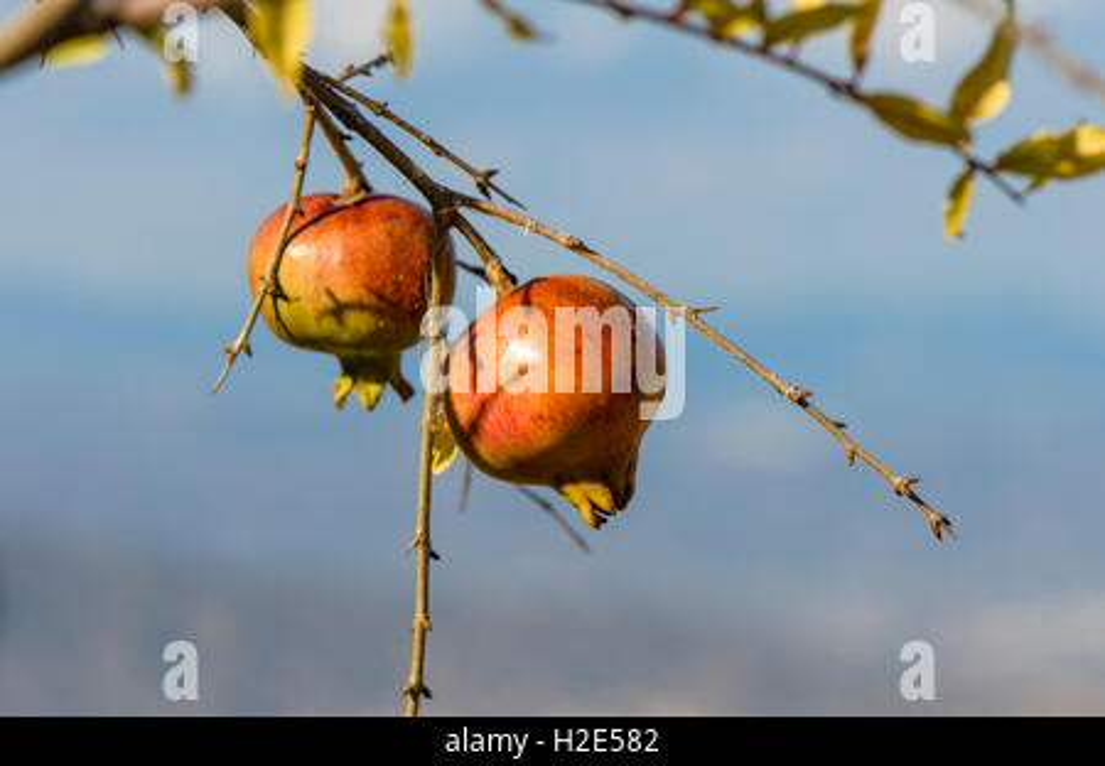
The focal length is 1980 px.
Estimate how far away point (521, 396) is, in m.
0.75
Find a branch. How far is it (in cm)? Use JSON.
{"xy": [620, 271], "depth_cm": 74.3}
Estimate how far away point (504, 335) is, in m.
0.75
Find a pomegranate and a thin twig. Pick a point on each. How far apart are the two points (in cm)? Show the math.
Pomegranate: pixel (558, 391), depth ≈ 74.5 cm
Thin twig: pixel (423, 479), depth ≈ 74.9 cm
Gap across the image ≈ 6.1 cm
Depth gap = 74.9 - 74.5 = 0.4 cm
Total distance = √(gap across the image² + depth gap²) = √(6.1² + 0.4²) = 6.1 cm
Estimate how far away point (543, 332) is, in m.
0.75
